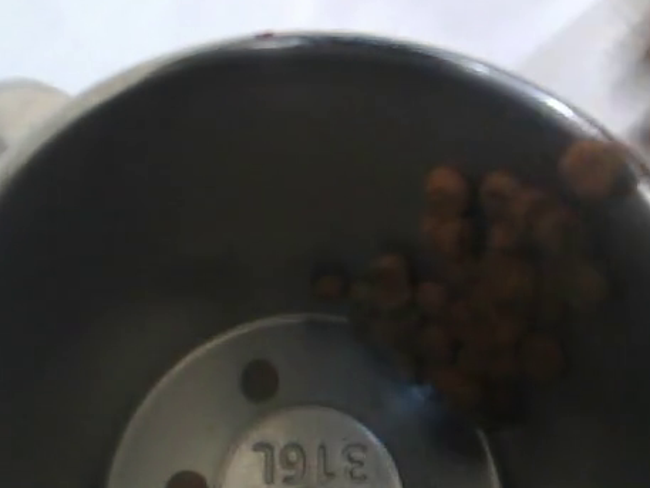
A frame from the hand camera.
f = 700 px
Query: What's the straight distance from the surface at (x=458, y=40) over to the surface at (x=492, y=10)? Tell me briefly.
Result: Straight line: 0.023 meters.
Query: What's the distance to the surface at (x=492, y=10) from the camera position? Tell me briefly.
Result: 0.350 meters.
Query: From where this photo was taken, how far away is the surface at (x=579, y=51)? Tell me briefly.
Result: Roughly 0.363 meters.
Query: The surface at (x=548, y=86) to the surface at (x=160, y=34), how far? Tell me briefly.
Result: Roughly 0.199 meters.
